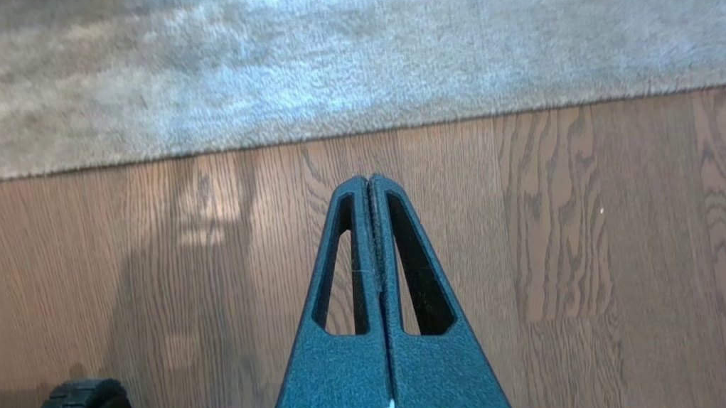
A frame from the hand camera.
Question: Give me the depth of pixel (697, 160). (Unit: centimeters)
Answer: 61.3 centimeters

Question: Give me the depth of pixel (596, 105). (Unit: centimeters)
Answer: 60.6 centimeters

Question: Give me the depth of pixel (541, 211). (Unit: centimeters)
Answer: 60.1 centimeters

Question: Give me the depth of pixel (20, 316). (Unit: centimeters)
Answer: 58.4 centimeters

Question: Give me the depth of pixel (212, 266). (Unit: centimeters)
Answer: 59.2 centimeters

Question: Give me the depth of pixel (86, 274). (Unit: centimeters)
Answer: 58.8 centimeters

